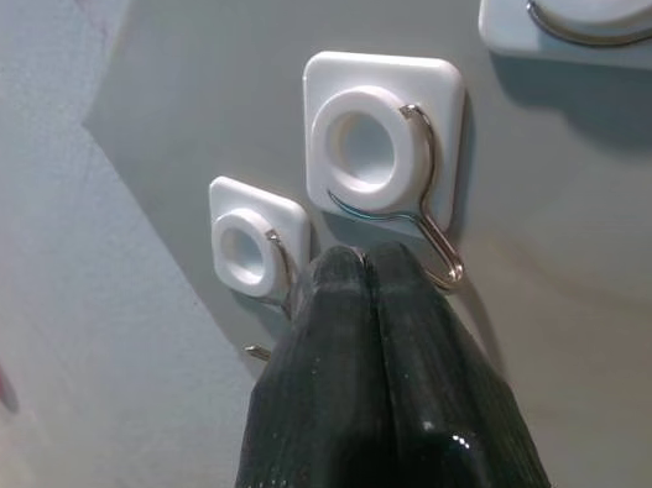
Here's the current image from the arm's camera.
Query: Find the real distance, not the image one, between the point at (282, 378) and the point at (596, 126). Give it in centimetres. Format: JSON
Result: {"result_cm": 7.2}
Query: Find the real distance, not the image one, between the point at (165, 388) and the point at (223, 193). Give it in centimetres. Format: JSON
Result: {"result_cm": 13.8}
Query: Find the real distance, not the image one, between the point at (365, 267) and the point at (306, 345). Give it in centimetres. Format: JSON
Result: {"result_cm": 3.0}
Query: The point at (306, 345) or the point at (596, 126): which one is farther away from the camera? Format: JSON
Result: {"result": "point at (596, 126)"}
